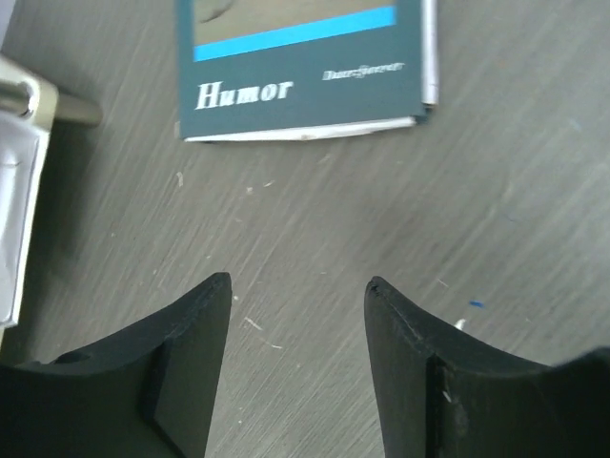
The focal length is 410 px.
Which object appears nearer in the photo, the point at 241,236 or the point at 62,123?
the point at 241,236

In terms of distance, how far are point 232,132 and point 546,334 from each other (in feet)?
0.77

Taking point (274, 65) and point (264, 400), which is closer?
point (274, 65)

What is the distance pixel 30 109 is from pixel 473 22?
0.34 m

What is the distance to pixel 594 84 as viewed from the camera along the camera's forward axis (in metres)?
0.22

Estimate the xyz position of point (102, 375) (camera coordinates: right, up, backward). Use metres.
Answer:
(-0.029, -0.021, -0.057)

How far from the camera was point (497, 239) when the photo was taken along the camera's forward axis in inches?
9.56

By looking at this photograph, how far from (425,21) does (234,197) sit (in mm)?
181

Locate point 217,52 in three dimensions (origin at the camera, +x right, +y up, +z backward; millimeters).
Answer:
(-60, 121, -283)

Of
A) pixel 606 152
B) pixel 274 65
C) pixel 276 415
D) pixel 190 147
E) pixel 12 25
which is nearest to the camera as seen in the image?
pixel 606 152

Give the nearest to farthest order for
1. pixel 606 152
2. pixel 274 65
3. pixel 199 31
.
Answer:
pixel 606 152 < pixel 274 65 < pixel 199 31

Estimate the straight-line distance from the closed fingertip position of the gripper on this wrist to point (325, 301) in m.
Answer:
0.15

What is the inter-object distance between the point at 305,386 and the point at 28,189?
27.0cm

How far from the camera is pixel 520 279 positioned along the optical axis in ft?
0.78

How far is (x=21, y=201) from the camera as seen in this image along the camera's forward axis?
1.076ft

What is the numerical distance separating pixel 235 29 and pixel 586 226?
0.804ft

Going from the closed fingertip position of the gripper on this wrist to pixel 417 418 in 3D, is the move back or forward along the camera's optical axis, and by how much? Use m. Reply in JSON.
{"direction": "back", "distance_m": 0.067}

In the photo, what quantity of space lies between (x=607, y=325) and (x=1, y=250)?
42.4cm

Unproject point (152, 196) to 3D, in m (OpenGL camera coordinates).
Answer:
(-0.137, 0.029, -0.369)

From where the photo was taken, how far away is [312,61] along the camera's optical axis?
257mm

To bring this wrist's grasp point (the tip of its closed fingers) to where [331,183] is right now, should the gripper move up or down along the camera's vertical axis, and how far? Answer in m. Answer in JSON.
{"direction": "up", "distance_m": 0.051}

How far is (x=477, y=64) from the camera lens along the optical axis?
0.24 metres

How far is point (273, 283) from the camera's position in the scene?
1.032ft

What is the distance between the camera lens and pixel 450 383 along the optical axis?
6.5 cm

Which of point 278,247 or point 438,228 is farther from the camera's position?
point 278,247

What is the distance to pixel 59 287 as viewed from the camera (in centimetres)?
43.9

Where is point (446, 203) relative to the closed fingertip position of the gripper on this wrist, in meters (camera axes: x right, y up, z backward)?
(0.091, 0.035, -0.106)
